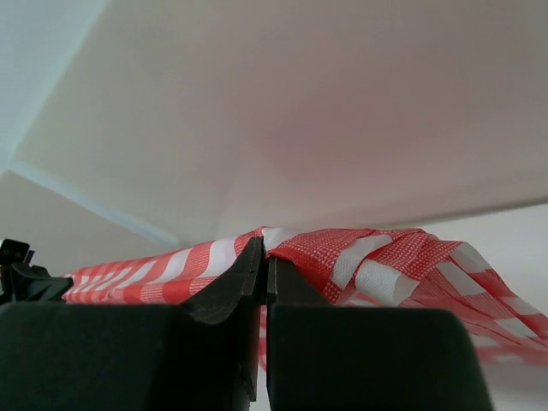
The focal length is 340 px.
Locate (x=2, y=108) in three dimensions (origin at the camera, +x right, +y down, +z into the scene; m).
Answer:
(-0.465, -0.158, 0.553)

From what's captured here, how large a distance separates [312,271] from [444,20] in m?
0.291

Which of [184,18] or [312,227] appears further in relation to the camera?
[312,227]

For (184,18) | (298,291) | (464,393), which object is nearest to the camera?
(464,393)

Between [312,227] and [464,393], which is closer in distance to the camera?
[464,393]

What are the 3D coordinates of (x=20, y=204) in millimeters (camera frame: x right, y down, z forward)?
(-575, 2, 730)

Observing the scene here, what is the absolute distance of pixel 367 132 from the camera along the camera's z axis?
0.432 m

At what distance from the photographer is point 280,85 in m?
0.394

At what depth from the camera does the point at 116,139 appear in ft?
1.828

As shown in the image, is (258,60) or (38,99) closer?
(258,60)

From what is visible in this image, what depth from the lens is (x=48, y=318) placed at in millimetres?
33

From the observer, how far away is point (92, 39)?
0.395 meters

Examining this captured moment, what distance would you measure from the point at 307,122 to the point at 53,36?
1.080 feet

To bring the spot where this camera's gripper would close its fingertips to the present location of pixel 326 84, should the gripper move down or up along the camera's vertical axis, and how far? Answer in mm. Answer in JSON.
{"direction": "up", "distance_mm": 153}

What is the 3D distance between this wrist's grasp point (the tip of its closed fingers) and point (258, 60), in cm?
28.5

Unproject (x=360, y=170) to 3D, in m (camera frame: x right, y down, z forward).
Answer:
(0.117, -0.048, 0.503)

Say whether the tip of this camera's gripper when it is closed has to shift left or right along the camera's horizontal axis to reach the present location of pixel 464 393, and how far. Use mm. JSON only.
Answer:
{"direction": "right", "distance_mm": 22}

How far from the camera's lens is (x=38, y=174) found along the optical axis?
727mm

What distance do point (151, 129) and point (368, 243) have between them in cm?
47.6

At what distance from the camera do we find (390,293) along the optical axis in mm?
111

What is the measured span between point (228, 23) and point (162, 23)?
0.075m

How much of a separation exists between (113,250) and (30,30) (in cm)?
57.3

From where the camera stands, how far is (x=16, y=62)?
45.9 cm

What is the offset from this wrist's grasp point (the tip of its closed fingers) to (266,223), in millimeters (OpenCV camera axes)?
(-26, 23, 567)

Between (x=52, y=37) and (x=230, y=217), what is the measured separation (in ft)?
1.411

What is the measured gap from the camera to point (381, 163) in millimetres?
477

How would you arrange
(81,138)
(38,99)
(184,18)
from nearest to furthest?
1. (184,18)
2. (38,99)
3. (81,138)
